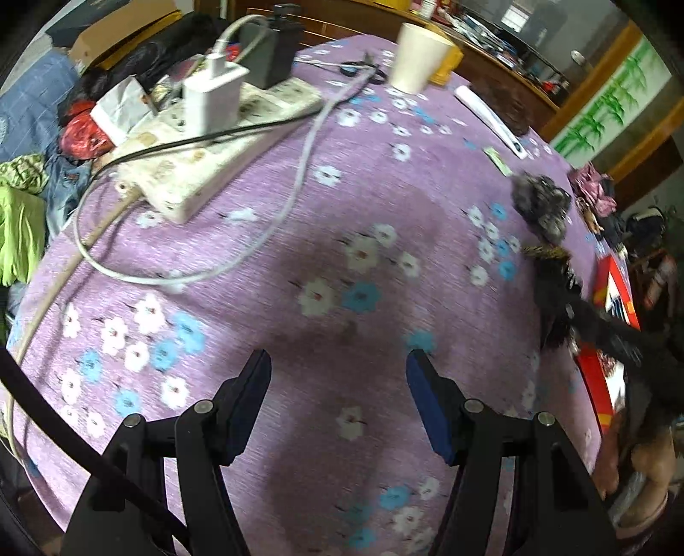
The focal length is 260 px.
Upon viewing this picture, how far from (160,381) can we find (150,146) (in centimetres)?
16.4

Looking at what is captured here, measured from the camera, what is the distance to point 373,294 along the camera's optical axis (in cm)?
17.7

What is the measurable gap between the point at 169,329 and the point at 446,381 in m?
0.154

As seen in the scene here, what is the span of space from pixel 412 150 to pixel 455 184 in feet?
0.191

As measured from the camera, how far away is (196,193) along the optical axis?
0.148 m

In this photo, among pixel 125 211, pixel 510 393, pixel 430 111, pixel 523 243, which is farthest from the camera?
pixel 430 111

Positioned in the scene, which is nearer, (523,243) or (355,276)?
(355,276)

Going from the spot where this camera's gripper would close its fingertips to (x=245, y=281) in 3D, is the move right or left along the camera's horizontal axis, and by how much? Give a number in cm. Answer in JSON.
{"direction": "left", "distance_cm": 6.0}

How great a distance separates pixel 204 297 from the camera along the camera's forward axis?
0.492 ft

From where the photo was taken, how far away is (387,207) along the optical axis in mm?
206

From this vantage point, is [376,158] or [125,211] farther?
[376,158]

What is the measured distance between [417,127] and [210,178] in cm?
24.2

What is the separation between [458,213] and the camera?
226 mm

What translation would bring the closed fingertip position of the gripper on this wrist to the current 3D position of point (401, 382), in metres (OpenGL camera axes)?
(0.041, -0.028, -0.031)

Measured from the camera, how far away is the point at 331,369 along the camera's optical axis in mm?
154

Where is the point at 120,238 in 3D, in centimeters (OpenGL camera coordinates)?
(-16.3, 3.6, -14.2)

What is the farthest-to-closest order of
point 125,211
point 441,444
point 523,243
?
point 523,243, point 125,211, point 441,444

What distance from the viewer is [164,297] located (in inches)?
5.58

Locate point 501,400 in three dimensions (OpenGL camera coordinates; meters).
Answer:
(0.133, -0.094, -0.173)

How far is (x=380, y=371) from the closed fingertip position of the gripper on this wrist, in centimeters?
4.4

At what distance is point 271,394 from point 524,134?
58.3 cm

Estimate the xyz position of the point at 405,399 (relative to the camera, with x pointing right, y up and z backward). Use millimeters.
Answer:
(43, -74, -158)

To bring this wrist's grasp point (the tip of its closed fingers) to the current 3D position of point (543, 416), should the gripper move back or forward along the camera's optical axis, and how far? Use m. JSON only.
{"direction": "back", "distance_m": 0.071}

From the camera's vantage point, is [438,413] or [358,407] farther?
[358,407]

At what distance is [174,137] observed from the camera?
5.59 inches

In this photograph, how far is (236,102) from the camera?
14.0 centimetres

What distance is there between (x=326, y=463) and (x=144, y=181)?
22.0 cm
